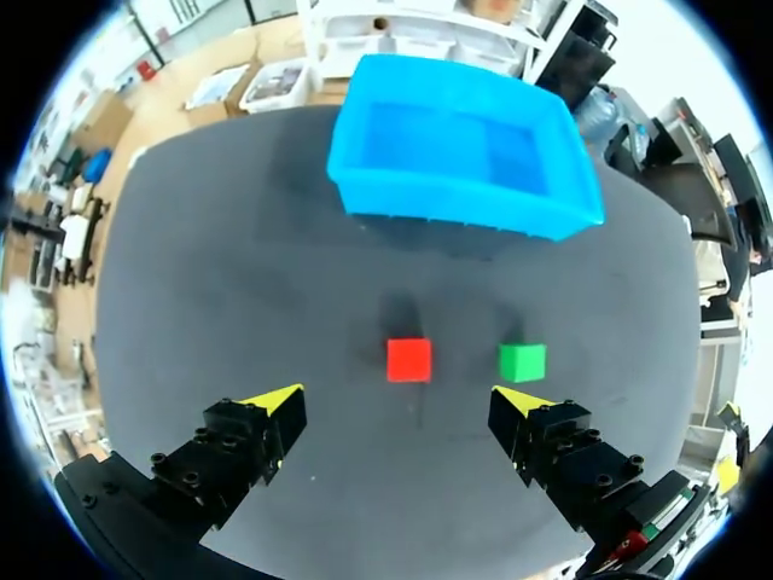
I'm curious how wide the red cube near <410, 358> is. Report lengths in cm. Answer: 3.2
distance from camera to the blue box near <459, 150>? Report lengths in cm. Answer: 23.3
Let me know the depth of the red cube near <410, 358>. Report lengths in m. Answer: 0.177
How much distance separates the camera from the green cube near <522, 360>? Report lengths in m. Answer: 0.183
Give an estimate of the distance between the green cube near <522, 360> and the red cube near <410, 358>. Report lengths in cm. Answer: 9.2
